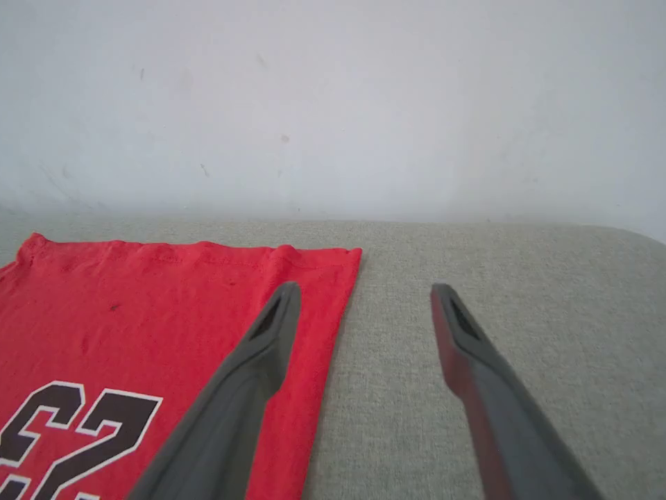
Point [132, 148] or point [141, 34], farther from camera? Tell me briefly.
Comparing how far point [132, 148] and point [141, 34] are from the camera, the farther is point [132, 148].
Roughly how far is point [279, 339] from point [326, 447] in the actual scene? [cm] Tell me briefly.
As the crow flies, point [279, 339] to point [326, 447] is 14.5 centimetres.
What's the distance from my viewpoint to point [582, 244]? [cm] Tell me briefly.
Point [582, 244] lies at roughly 32.6 centimetres from the camera.
